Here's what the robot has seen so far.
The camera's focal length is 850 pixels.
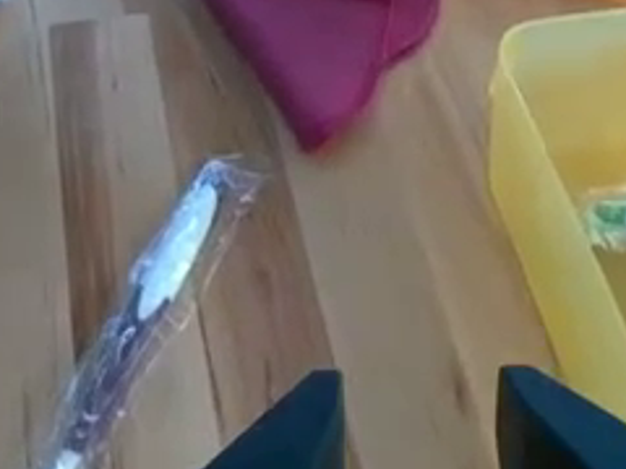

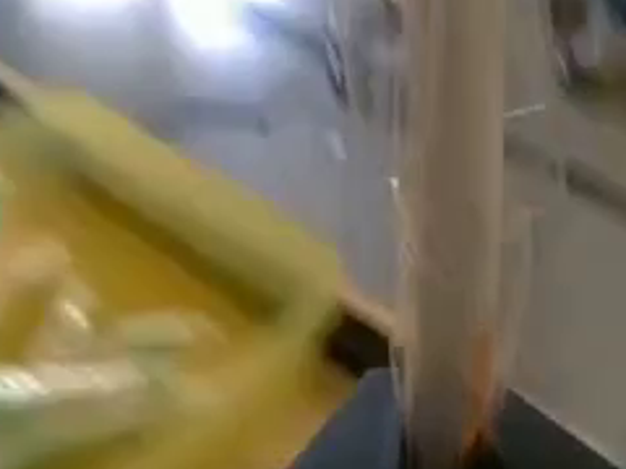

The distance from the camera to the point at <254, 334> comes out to 39.9 centimeters.
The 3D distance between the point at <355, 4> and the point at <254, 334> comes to 212.2 centimeters.
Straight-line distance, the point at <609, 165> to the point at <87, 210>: 171.9 centimeters.
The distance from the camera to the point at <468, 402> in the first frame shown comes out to 28.8 centimeters.
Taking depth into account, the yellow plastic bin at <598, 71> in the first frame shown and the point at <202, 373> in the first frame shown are 18.3 centimeters apart.
